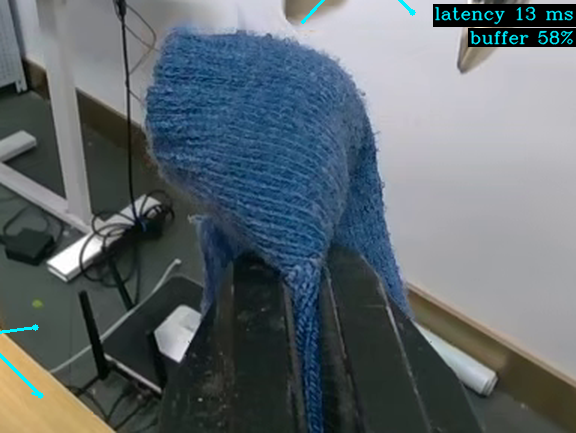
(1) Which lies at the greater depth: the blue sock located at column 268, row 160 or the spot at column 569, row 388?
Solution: spot at column 569, row 388
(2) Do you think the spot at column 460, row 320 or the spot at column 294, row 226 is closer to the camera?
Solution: spot at column 294, row 226
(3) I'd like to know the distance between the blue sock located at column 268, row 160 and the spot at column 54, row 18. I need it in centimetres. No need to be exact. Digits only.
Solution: 104
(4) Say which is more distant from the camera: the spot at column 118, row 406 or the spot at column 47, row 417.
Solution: spot at column 118, row 406
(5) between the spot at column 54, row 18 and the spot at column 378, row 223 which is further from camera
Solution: spot at column 54, row 18
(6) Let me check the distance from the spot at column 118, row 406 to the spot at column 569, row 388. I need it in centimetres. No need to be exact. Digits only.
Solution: 71
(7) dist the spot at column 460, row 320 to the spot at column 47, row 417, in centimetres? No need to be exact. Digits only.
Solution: 89
